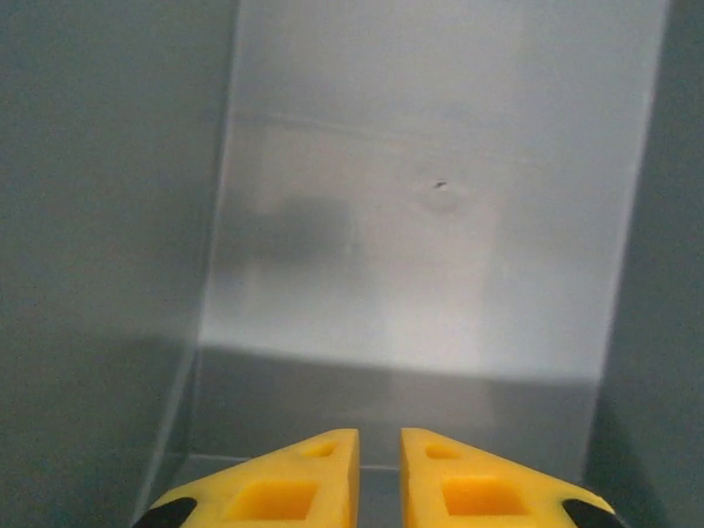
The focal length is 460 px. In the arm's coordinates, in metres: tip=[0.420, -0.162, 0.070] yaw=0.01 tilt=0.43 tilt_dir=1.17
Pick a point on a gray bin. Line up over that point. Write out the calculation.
Gray bin: pixel (289, 220)
Spot straight below the gripper: (350, 387)
Gap right in the image ≈ -0.017 m
Gap up in the image ≈ 0.050 m
Image right, in the arm's axes = (cos(yaw), sin(yaw)) = (cos(0.01), sin(0.01)) = (1.000, 0.010)
Image up, in the arm's axes = (-sin(yaw), cos(yaw)) = (-0.010, 1.000)
Move = gap right · image right + gap up · image up = -0.017 · (1.000, 0.010) + 0.050 · (-0.010, 1.000) = (-0.018, 0.050) m
New position = tip + move = (0.420, -0.162) + (-0.018, 0.050) = (0.402, -0.112) m
Length of the move = √((-0.018)² + 0.050²) = 0.053 m
Lined up to begin with (within 0.02 m)? 0.053 ≥ 0.02, so no
